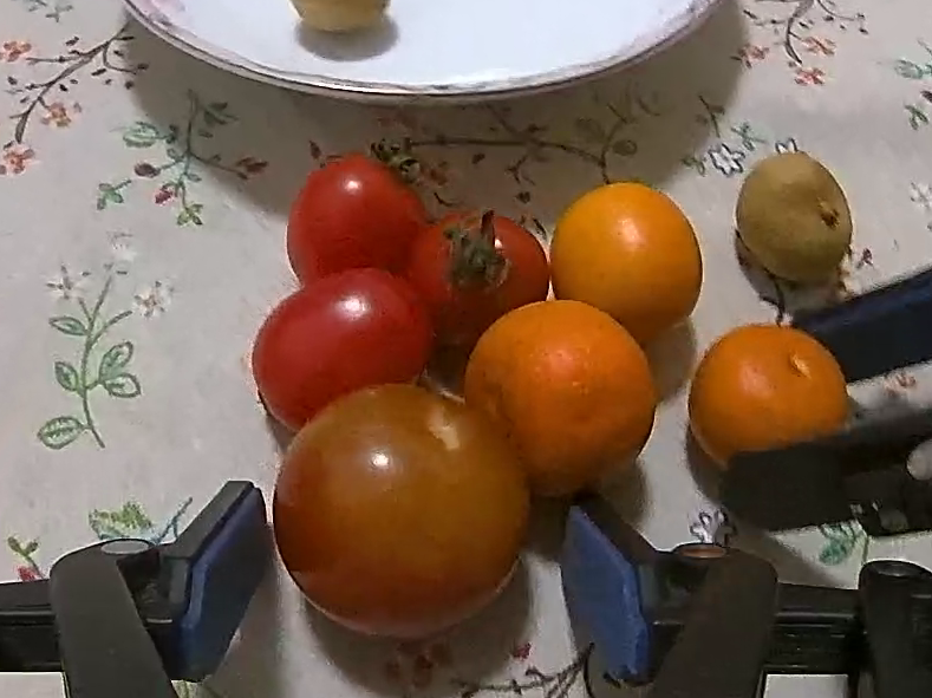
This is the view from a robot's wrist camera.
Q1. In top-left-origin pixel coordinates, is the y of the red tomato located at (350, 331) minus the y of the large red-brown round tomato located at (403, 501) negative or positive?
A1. negative

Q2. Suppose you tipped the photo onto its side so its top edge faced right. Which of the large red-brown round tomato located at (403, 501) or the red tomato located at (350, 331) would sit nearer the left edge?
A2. the large red-brown round tomato

